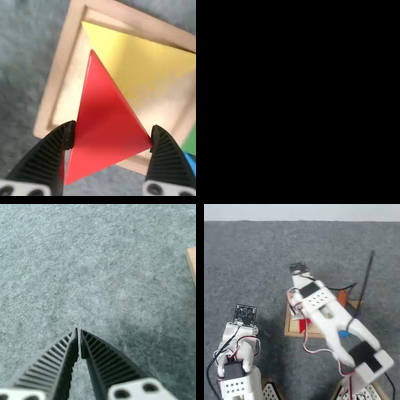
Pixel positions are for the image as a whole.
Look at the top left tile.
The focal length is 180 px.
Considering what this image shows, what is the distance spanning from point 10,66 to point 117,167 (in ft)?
0.430

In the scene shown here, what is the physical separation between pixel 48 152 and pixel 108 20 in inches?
3.83

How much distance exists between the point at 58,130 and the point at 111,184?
0.103 meters

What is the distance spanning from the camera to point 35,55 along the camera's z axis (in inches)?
5.79

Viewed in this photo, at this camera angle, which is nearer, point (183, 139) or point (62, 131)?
point (62, 131)

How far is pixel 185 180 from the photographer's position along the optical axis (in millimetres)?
78

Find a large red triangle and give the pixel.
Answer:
[104, 126]

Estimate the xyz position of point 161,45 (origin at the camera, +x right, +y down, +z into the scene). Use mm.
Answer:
(46, -38, 132)

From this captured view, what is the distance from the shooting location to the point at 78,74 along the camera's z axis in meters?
0.147

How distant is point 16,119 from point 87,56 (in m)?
0.086

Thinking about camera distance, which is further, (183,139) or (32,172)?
(183,139)

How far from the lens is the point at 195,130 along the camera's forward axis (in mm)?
152

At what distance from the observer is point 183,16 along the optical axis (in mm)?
134

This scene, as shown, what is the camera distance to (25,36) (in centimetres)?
14.2

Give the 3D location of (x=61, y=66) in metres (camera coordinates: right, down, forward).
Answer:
(-0.029, -0.025, 0.145)

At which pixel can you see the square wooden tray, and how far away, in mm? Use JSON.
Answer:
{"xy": [58, 81], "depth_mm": 149}

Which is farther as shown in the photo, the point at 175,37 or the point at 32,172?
the point at 175,37

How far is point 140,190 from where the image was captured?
184mm

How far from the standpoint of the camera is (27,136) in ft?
0.563

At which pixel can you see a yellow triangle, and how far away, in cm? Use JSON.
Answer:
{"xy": [145, 65], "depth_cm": 13.8}
